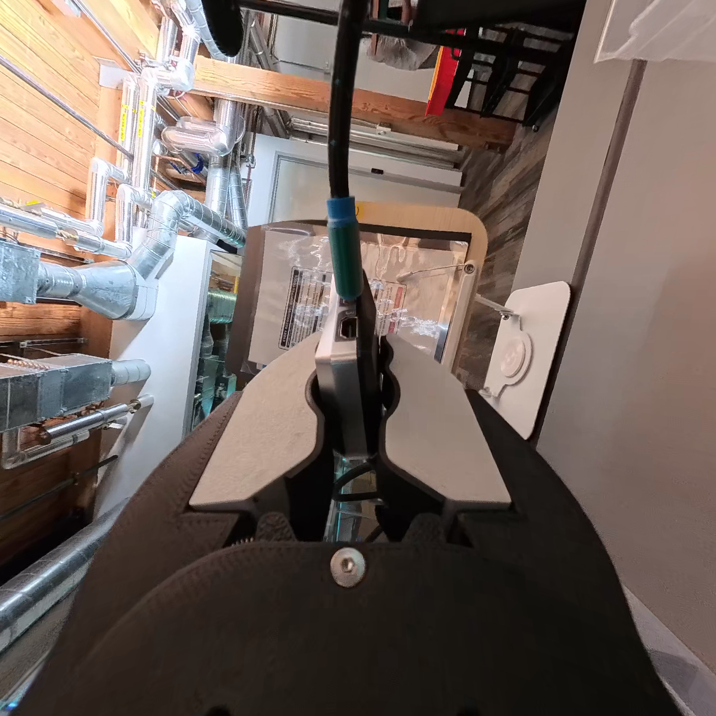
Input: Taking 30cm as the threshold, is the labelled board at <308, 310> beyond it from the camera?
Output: Yes
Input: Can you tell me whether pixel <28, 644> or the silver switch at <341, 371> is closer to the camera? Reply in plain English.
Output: Of the two, pixel <28, 644> and the silver switch at <341, 371>, the one nearest the camera is the silver switch at <341, 371>.
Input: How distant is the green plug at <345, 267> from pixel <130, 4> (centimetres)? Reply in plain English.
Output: As the crow flies, pixel <130, 4> to the green plug at <345, 267> is 339.6cm.
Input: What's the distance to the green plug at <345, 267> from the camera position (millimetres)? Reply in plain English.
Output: The green plug at <345, 267> lies at roughly 100mm from the camera.
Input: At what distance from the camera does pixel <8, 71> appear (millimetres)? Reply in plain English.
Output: The camera sees pixel <8, 71> at a depth of 1903mm.
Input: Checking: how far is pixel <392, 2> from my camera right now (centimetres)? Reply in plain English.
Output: The estimated depth of pixel <392, 2> from the camera is 228.8cm.
